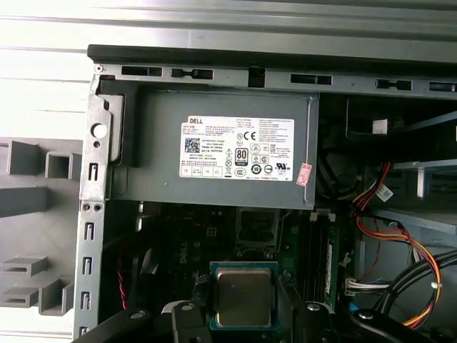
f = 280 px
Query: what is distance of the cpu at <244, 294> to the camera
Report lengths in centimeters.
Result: Maybe 15.2 centimeters.
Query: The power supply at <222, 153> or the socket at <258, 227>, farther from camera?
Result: Farther: the socket
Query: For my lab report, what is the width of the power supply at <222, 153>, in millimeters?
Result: Close to 78 millimeters.
